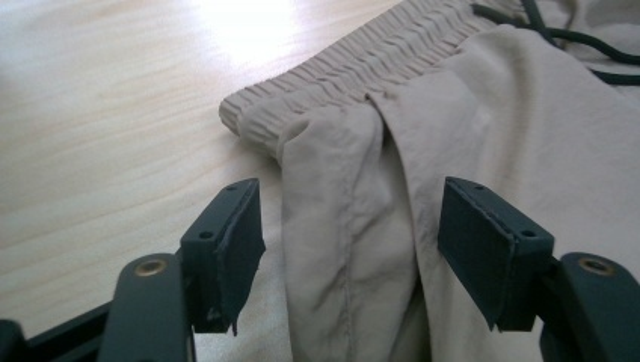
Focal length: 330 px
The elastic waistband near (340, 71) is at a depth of 16.9 centimetres.
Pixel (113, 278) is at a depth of 11.2 centimetres.
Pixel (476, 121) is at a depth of 16.7 centimetres.
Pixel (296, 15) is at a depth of 19.5 centimetres.
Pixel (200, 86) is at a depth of 15.9 centimetres.
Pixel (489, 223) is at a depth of 7.5 centimetres.
